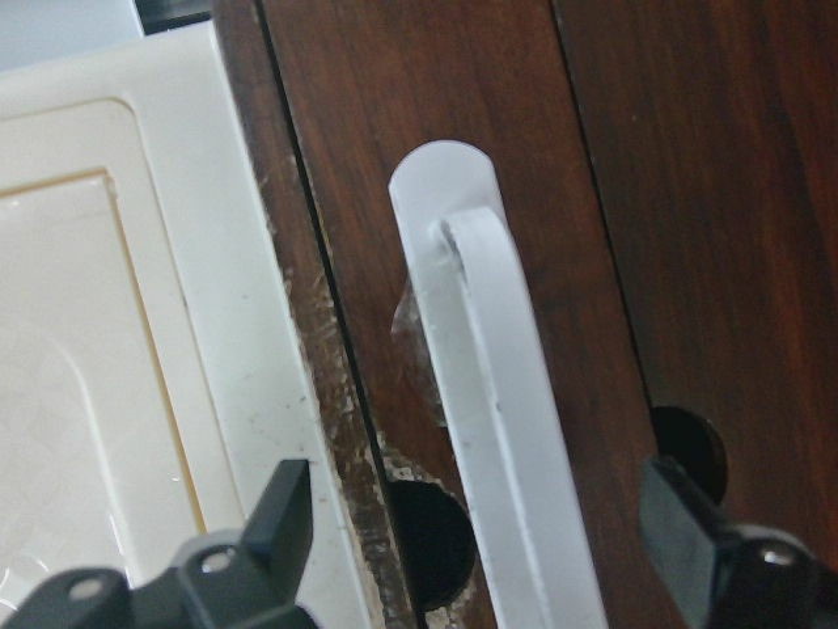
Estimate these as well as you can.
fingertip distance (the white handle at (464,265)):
5 centimetres
